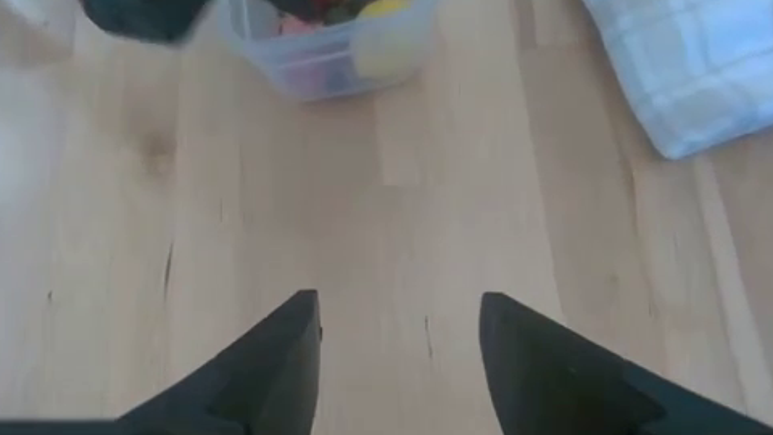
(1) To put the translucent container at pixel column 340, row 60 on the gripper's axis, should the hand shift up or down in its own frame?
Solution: Up.
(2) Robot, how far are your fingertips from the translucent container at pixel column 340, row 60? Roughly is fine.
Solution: Roughly 22cm.
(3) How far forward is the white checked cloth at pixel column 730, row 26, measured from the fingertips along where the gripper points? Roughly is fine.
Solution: Approximately 20cm.
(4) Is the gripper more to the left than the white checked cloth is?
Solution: Yes
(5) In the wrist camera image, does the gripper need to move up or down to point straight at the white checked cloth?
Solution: Up.
